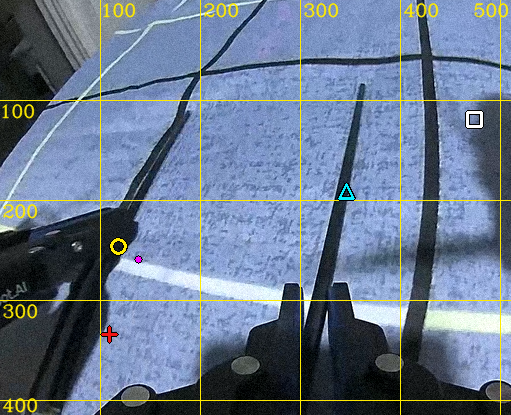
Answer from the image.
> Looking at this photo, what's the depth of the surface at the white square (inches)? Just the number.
5.9
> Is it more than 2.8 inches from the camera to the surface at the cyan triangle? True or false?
true
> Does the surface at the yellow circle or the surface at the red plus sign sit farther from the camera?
surface at the yellow circle
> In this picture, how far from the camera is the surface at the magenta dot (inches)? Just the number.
6.7
